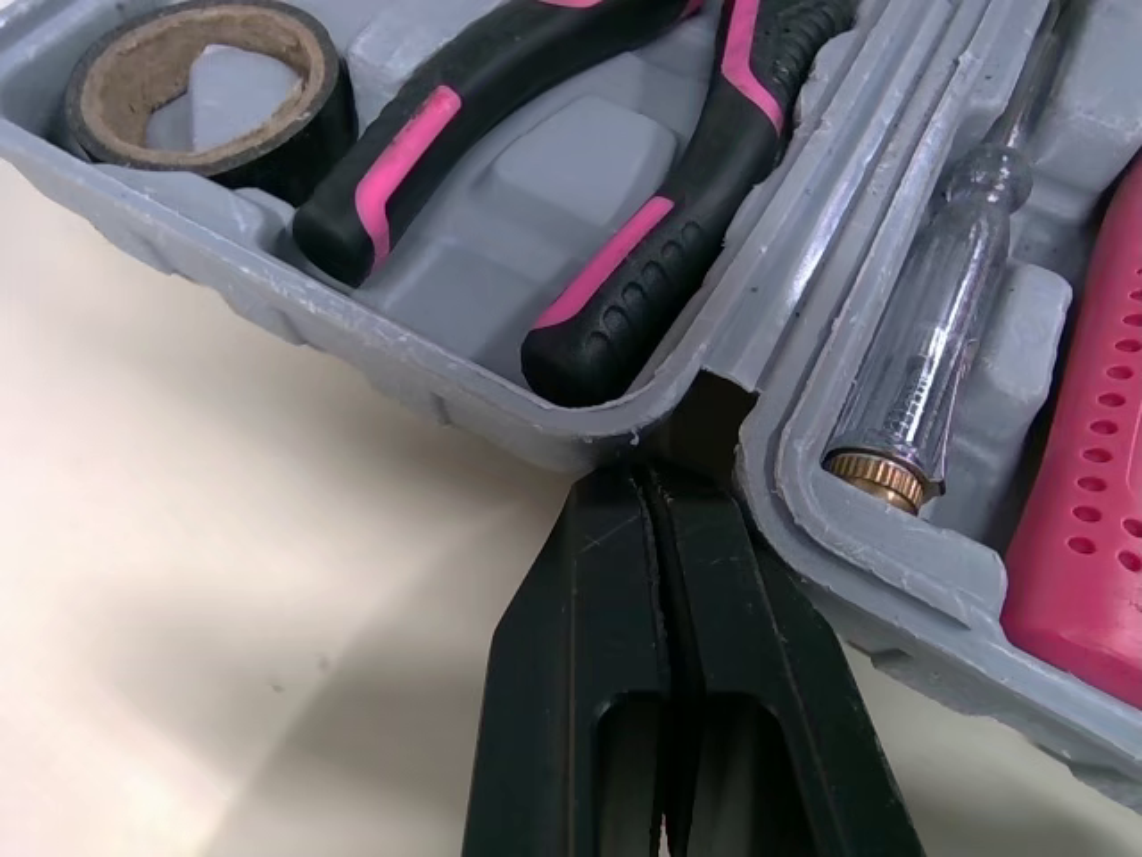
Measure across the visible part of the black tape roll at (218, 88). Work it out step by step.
Actual size ≈ 4.3 cm
Edge pixels: (80, 57), (350, 118)
Apparent size = √((350 − 80)² + (118 − 57)²) = 277 px
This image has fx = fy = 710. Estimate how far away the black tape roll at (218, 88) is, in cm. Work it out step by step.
Depth = focal length × actual size / apparent size = 710 × 4.3 / 277 = 11.0 cm
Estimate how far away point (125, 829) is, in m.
0.090
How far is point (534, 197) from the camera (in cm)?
11.4
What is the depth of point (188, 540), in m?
0.108
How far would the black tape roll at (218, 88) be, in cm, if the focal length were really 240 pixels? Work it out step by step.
Depth = focal length × actual size / apparent size = 240 × 4.3 / 277 = 3.7 cm
